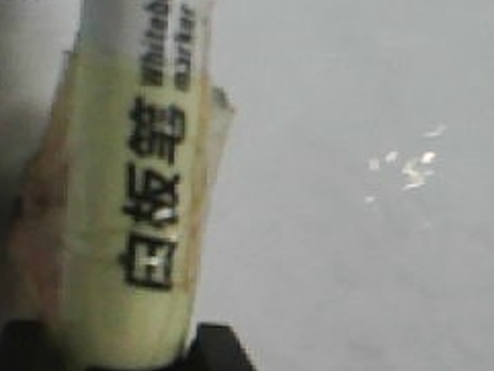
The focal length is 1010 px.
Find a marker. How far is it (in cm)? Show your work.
Position in the image: (140, 95)
Edges: (69, 146), (210, 156)
Size in pixels = √((210 − 69)² + (156 − 146)²) = 141 px
True size ≈ 1.4 cm
Distance from the camera = focal length × true size / size in pixels = 1010 × 1.4 / 141 = 10.0 cm
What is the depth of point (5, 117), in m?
0.128
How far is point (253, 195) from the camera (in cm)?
15.2
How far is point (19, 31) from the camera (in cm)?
12.7
